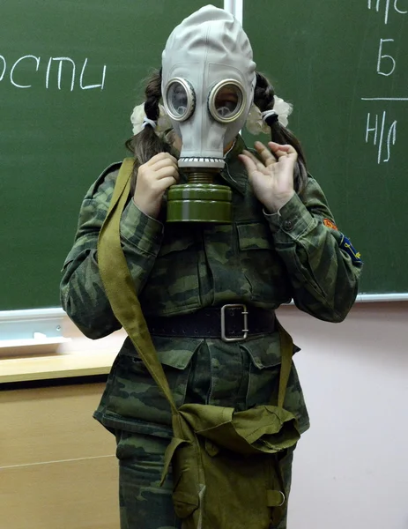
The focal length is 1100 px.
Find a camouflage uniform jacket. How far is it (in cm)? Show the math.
Pixel: (204, 283)
Endpoints: (88, 336), (342, 235)
Size in the image = √((342 - 88)² + (336 - 235)²) = 273 px
Physical size ≈ 46.0 cm
Depth = focal length · physical size / size in the image = 1100 · 46.0 / 273 = 185.3 cm
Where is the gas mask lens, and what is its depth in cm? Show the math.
Pixel: (180, 99)
Endpoints: (178, 78), (181, 120)
Size in the image = √((181 - 178)² + (120 - 78)²) = 42 px
Physical size ≈ 7.0 cm
Depth = focal length · physical size / size in the image = 1100 · 7.0 / 42 = 183.3 cm
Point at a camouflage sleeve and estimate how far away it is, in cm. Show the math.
Pixel: (85, 258)
Endpoints: (84, 332), (117, 170)
Size in the image = √((117 - 84)² + (332 - 170)²) = 165 px
Physical size ≈ 27.3 cm
Depth = focal length · physical size / size in the image = 1100 · 27.3 / 165 = 182.0 cm
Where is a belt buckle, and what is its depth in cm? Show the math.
Pixel: (244, 323)
Endpoints: (232, 341), (235, 303)
Size in the image = √((235 - 232)² + (341 - 303)²) = 38 px
Physical size ≈ 6.4 cm
Depth = focal length · physical size / size in the image = 1100 · 6.4 / 38 = 185.3 cm
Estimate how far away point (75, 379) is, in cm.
237.7
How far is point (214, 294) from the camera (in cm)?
183.5
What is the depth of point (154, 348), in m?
1.820
